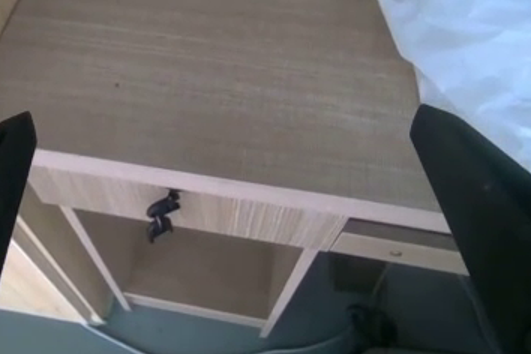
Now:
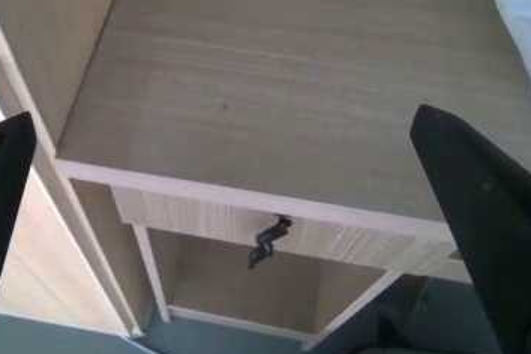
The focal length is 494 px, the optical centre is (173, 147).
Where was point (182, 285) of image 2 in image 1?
[136, 273]
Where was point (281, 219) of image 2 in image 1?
[170, 193]
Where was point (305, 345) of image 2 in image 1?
[262, 332]
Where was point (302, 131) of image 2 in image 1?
[187, 107]
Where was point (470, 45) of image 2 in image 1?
[362, 25]
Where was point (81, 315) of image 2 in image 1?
[35, 302]
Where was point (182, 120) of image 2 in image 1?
[74, 98]
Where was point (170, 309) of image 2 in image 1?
[127, 297]
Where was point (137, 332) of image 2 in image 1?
[96, 319]
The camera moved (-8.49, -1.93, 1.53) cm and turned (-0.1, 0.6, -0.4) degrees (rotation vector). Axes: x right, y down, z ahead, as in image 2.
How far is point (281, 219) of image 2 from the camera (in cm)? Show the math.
Match in image 1: (170, 193)
Lens distortion: small
Without the rotation = (170, 193) rotated by (0.1, -0.6, 0.4) degrees = (165, 192)
Disparity in x = 165 − 281 = -116 px
Pixels from centre = 165 − 173 = -8 px
Depth = (focal length × move right − pixels from centre × move ahead) / disparity = (494 × (-8.49) − (-8) × 1.53) / (-116) = (-4194.06 − (-12.24)) / (-116) = -4181.82 / (-116) = 36.1 cm
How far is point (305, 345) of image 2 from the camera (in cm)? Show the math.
Match in image 1: (262, 332)
Lens distortion: small
Without the rotation = (262, 332) rotated by (0.1, -0.6, 0.4) degrees = (255, 331)
Disparity in x = 255 − 305 = -50 px
Pixels from centre = 255 − 173 = 82 px
Depth = (focal length × move right − pixels from centre × move ahead) / disparity = (494 × (-8.49) − 82 × 1.53) / (-50) = (-4194.06 − 125.46) / (-50) = -4319.52 / (-50) = 86.4 cm
